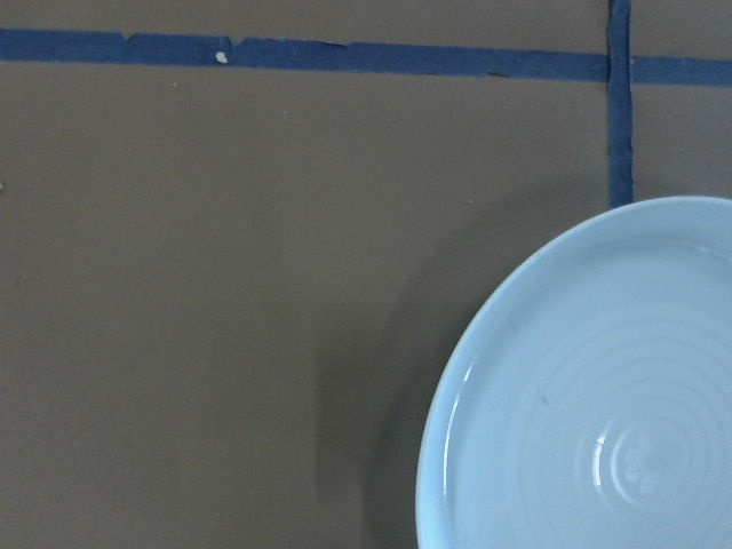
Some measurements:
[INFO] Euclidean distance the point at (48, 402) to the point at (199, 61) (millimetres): 120
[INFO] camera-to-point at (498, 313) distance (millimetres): 179
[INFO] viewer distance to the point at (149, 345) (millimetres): 172
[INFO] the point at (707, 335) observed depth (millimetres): 192
